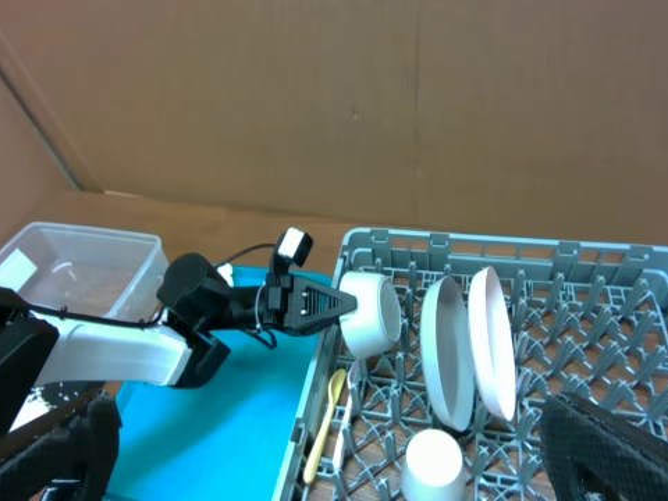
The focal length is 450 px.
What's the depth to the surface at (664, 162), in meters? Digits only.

0.632

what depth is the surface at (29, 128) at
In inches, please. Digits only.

41.5

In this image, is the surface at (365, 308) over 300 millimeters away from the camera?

yep

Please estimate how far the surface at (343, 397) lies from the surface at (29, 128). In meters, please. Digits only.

0.984

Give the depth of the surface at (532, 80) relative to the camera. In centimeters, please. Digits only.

60.4

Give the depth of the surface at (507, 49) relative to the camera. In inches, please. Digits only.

23.0

